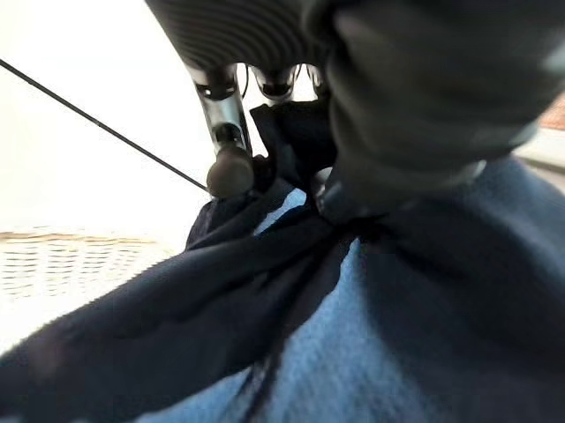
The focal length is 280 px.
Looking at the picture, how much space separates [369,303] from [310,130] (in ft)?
0.252

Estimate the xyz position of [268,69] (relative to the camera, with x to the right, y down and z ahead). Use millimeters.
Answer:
(-6, -44, 77)

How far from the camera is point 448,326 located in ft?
0.253

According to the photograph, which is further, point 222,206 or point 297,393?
point 222,206

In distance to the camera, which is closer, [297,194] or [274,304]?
[274,304]

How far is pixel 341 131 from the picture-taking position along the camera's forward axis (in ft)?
0.226

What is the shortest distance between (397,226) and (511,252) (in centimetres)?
3.1

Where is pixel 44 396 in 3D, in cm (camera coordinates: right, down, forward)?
(-5.6, 3.9, 6.3)

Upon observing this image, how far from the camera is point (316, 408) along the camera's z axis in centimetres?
6.6

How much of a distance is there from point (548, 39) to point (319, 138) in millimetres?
89

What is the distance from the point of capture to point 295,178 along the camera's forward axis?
0.420 ft

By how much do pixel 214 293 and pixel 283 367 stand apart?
3.0cm

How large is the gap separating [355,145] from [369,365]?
0.185 feet

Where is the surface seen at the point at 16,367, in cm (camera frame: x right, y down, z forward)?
(-6.5, 3.3, 6.5)

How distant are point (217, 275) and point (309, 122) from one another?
0.251 ft

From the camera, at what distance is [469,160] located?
6.1 centimetres

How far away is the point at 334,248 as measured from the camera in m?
0.101

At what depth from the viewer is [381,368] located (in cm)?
7.1

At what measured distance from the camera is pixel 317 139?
13.0 cm

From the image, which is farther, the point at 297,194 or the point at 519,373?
the point at 297,194

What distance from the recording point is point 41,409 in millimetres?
63
